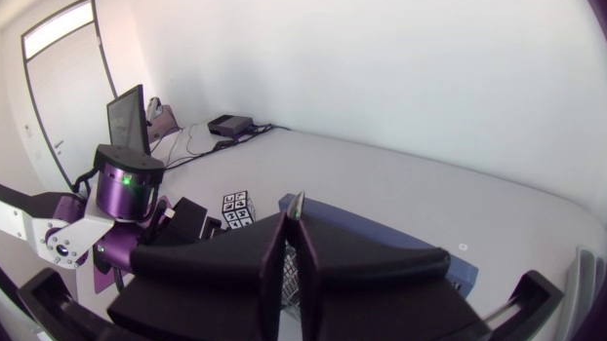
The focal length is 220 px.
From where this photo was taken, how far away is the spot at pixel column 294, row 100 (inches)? 32.0 inches
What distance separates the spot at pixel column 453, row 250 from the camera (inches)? 13.1 inches
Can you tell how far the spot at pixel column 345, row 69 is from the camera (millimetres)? 607 millimetres
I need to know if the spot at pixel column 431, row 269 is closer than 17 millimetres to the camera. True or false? false
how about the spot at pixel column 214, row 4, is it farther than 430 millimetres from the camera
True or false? true
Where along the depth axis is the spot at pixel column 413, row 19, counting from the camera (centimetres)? 39.9 centimetres
